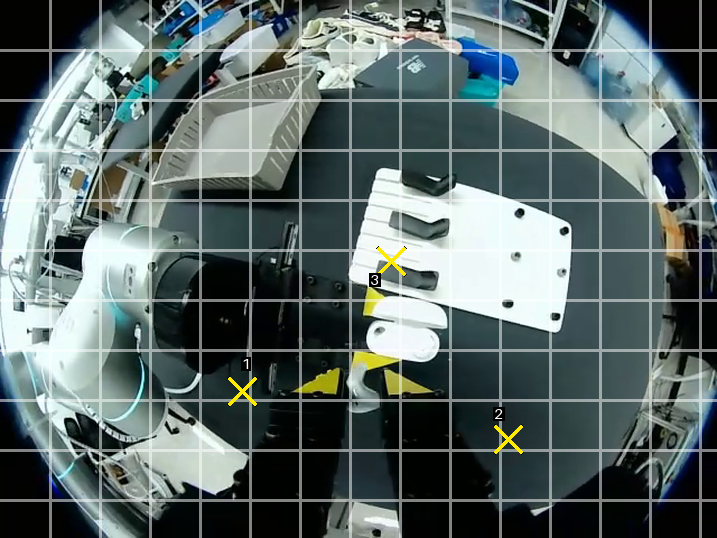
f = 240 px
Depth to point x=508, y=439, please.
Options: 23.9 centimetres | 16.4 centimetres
23.9 centimetres

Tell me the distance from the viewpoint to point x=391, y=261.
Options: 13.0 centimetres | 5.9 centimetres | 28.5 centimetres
28.5 centimetres

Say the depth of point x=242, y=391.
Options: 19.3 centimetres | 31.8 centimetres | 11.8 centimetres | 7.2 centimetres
31.8 centimetres

